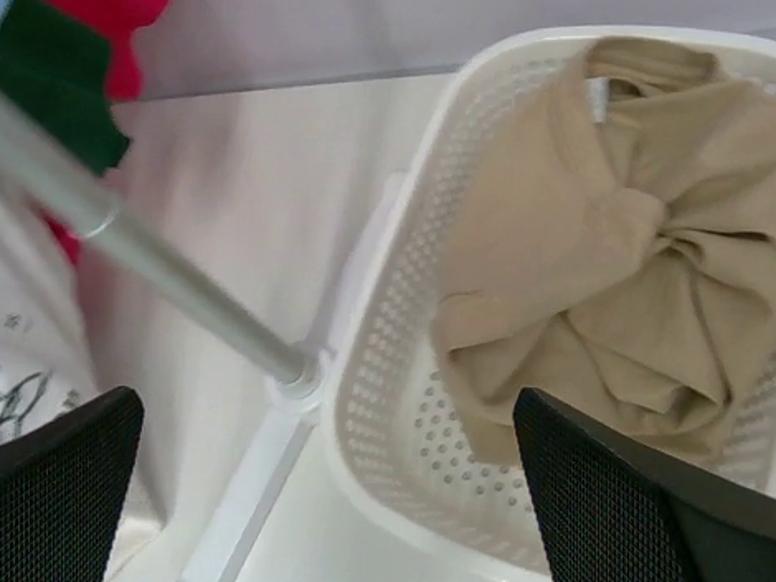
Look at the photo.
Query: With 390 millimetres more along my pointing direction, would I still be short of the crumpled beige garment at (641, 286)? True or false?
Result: False.
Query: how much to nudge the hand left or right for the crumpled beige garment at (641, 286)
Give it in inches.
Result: 7 inches right.
